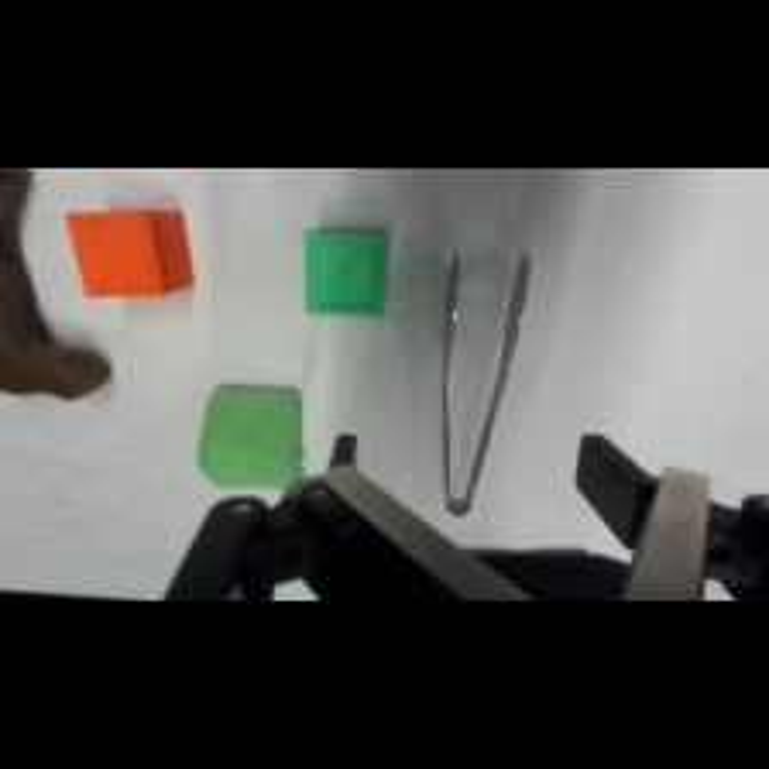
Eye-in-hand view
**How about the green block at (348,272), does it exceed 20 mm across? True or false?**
True.

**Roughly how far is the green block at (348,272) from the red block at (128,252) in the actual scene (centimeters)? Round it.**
Approximately 15 cm.

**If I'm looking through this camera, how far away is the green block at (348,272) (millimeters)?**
Approximately 282 mm.

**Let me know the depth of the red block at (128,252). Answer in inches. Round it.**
Approximately 11 in.

